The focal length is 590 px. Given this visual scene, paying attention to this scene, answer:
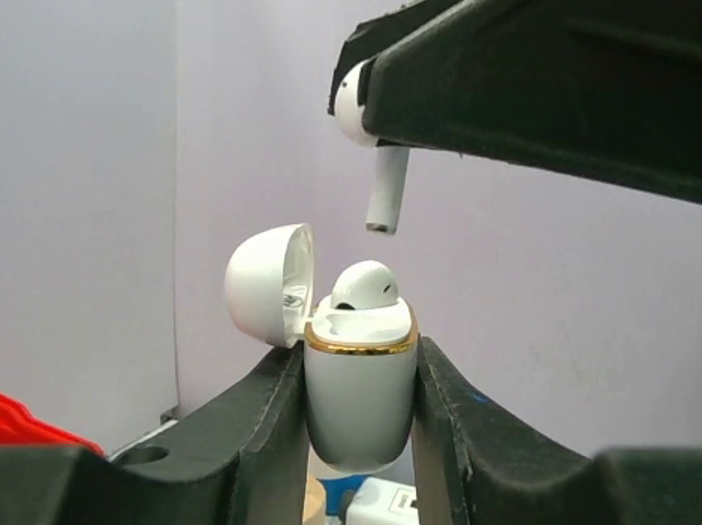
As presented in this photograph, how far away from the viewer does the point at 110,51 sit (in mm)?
739

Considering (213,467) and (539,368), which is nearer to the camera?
(213,467)

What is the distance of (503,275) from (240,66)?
17.60 inches

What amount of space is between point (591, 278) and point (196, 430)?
0.656 metres

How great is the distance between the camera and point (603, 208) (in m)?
0.651

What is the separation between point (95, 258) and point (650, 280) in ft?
2.215

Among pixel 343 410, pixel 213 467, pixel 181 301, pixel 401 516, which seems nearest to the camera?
pixel 213 467

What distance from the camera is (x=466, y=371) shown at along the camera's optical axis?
746 millimetres

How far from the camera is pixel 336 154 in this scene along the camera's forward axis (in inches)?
30.25

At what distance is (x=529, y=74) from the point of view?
3.78 inches

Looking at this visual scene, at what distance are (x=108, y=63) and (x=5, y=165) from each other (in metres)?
0.191

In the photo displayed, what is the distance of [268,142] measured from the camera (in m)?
0.805

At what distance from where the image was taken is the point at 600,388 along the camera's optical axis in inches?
26.89

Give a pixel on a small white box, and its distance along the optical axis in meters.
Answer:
[386,518], 0.621 meters

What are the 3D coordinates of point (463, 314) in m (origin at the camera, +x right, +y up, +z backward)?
(0.142, -0.066, -0.736)

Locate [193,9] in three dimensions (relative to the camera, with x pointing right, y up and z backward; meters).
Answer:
(-0.216, 0.347, -0.816)

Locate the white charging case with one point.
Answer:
[361,397]

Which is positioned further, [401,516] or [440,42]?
[401,516]

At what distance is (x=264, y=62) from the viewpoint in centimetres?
78.7
